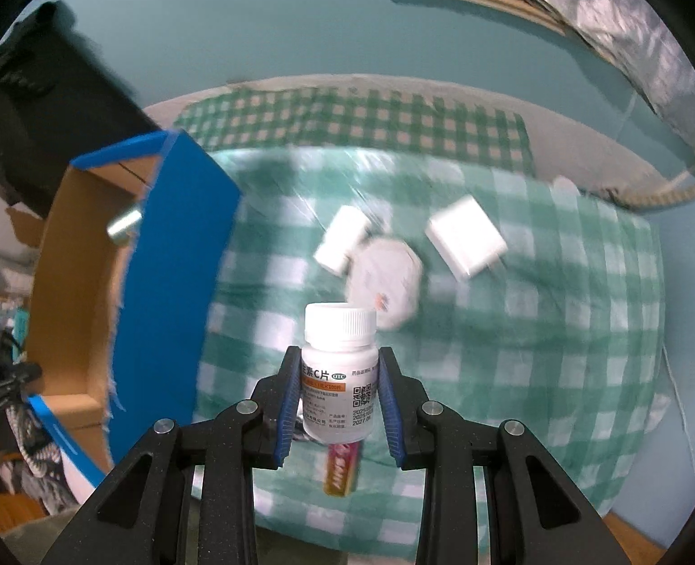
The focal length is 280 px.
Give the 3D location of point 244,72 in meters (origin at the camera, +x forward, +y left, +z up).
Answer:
(0.649, 0.318, 0.663)

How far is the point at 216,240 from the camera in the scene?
235 mm

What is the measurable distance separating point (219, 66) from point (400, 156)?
2.655 ft

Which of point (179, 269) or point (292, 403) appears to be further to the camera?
point (179, 269)

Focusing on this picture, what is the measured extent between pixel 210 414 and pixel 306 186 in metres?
0.238

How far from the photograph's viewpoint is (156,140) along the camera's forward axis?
6.30 inches

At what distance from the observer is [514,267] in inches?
8.40

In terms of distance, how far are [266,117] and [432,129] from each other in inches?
18.97

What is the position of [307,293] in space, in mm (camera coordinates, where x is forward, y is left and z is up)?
(233, 34, -9)

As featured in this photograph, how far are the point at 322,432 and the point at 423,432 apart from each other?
5.0 centimetres

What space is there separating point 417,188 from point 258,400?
220 millimetres

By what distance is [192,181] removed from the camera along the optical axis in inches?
7.13

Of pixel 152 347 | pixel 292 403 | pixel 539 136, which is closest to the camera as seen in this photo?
pixel 292 403

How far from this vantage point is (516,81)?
481mm

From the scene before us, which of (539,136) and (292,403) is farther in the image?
(539,136)

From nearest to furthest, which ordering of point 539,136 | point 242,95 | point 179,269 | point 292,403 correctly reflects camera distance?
point 292,403
point 179,269
point 539,136
point 242,95

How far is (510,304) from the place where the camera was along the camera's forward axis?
8.21 inches

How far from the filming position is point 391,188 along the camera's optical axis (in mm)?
241

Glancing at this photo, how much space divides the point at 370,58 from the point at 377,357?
768 millimetres

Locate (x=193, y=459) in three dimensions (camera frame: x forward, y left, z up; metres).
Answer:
(0.062, 0.046, -0.053)

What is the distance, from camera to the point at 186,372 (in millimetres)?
210

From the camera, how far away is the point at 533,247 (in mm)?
214

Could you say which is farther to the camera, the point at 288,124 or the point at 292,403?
the point at 288,124
